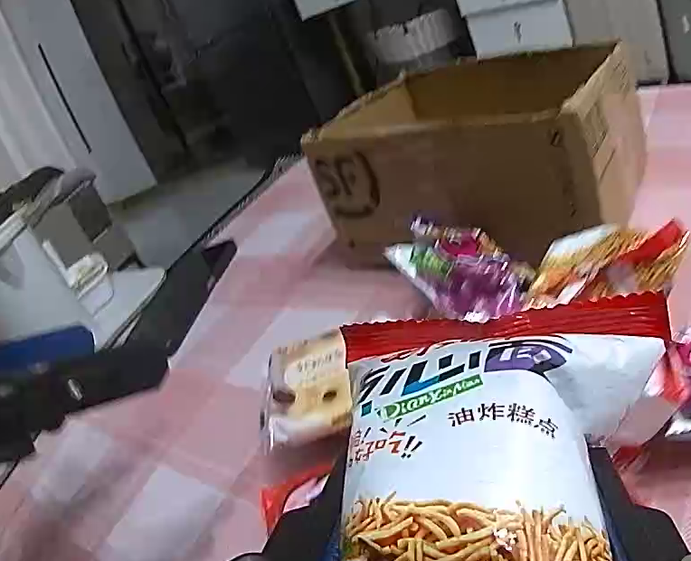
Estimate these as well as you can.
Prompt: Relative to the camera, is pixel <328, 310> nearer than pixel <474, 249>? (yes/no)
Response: No

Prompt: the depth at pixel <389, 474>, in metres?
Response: About 0.092 meters

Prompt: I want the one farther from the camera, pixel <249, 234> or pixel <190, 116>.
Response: Pixel <190, 116>

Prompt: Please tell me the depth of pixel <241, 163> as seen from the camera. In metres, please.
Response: About 3.068 meters

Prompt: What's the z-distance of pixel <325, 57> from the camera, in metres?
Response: About 2.482 meters

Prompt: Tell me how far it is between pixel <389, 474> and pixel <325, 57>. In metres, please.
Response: About 2.628 meters

